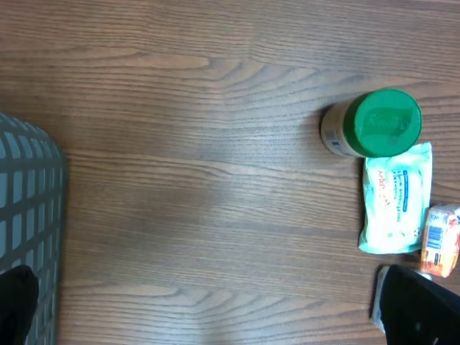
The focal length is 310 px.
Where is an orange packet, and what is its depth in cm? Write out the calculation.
Pixel: (443, 234)
Edges: (437, 275), (447, 205)
Span in pixels = sqrt((447 - 437)^2 + (275 - 205)^2) = 71 px
Real span ≈ 8.2 cm
Depth = focal length * real span / span in pixels = 310 * 8.2 / 71 = 35.8 cm
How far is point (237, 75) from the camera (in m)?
0.372
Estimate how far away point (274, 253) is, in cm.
38.8
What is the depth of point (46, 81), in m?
0.373
